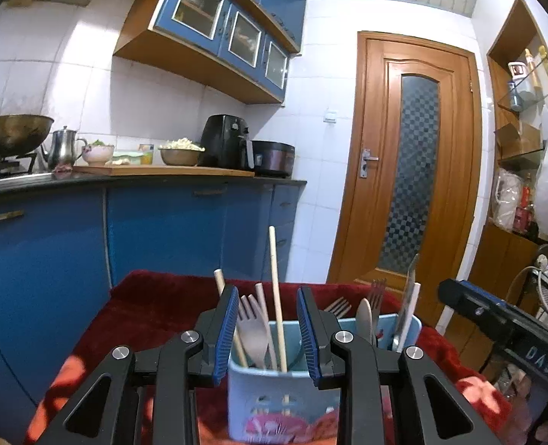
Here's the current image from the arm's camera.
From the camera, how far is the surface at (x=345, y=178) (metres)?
1.392 metres
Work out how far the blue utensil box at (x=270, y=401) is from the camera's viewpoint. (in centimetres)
13.3 centimetres
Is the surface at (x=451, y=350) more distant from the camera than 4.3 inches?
yes
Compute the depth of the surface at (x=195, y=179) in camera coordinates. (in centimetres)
68.8 centimetres
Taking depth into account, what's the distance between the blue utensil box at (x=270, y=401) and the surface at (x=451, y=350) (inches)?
13.2 inches
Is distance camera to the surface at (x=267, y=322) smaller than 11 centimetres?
no
